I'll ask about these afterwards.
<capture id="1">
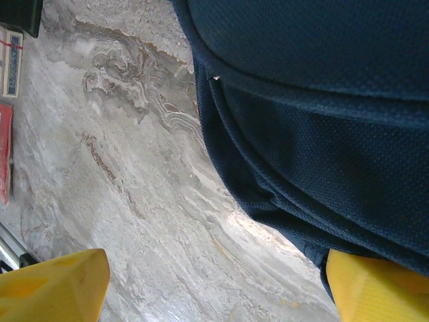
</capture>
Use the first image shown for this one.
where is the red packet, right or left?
Left
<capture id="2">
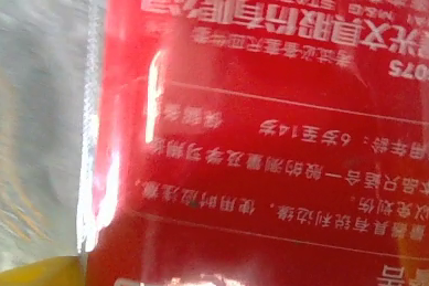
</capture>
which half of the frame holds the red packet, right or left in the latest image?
Right
